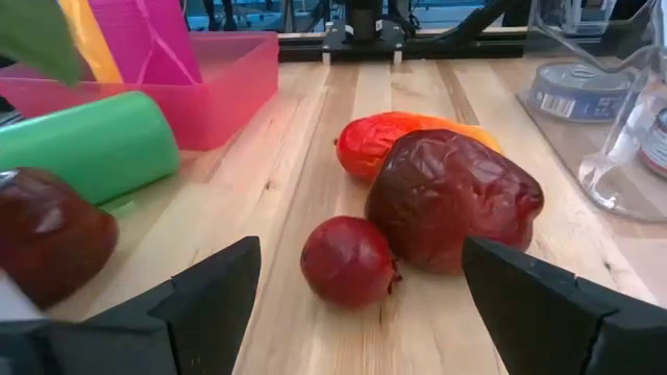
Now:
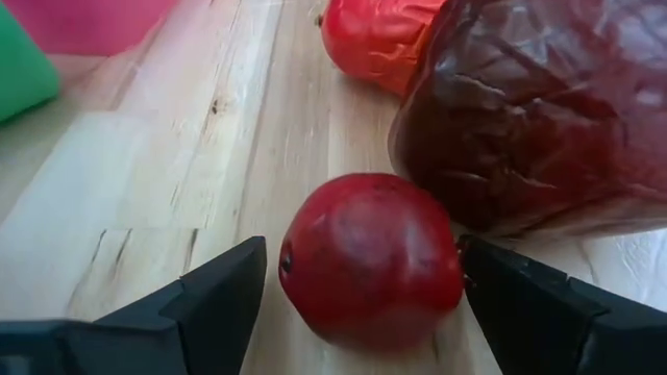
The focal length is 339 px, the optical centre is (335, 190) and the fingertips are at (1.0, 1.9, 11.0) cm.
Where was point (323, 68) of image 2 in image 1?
[336, 168]
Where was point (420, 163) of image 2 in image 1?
[375, 216]
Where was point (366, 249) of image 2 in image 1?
[340, 245]
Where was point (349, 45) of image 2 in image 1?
[350, 156]
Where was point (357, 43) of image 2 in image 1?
[355, 156]
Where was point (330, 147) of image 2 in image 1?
[335, 212]
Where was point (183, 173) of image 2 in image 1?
[246, 221]
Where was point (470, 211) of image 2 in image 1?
[400, 247]
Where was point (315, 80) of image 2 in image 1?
[330, 175]
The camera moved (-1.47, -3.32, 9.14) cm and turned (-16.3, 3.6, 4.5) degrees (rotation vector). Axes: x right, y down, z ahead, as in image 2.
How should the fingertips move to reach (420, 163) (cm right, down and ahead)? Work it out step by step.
Same point in image 1: (375, 216)
Lens distortion: small
Corrected for the turn = (375, 216) rotated by (16.3, -3.6, -4.5) degrees = (352, 116)
Parallax in x = 352 - 420 = -68 px
Pixels from centre = 352 - 335 = 17 px
Depth = (focal length * move right - pixels from centre * move ahead) / parallax = (339 * (-1.47) - 17 * 9.14) / (-68) = (-498.33 - 155.38) / (-68) = -653.71 / (-68) = 9.6 cm
Right of the camera = (x - centre x) * depth / focal length = (420 - 335) * 9.6 / 339 = 2.4 cm
Down from the camera = (y - centre y) * depth / focal length = (163 - 190) * 9.6 / 339 = -0.8 cm
Offset = (right, down, depth) - fingertips = (2.4, -0.8, 9.6) - (1.0, 1.9, 11.0) = (1.4, -2.7, -1.4) cm
Between the fingers? no
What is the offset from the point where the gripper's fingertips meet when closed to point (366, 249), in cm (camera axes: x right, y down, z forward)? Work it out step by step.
Same point in image 1: (340, 245)
Lens distortion: small
Corrected for the turn = (340, 245) rotated by (16.3, -3.6, -4.5) degrees = (319, 148)
Parallax in y = 148 - 249 = -101 px
Pixels from centre = 148 - 190 = -42 px
Depth = (focal length * move down - pixels from centre * move ahead) / parallax = (339 * (-3.32) - (-42) * 9.14) / (-101) = (-1125.48 - (-383.88)) / (-101) = -741.6 / (-101) = 7.3 cm
Right of the camera = (x - centre x) * depth / focal length = (366 - 335) * 7.3 / 339 = 0.7 cm
Down from the camera = (y - centre y) * depth / focal length = (249 - 190) * 7.3 / 339 = 1.3 cm
Offset = (right, down, depth) - fingertips = (0.7, 1.3, 7.3) - (1.0, 1.9, 11.0) = (-0.3, -0.6, -3.7) cm
Between the fingers? no
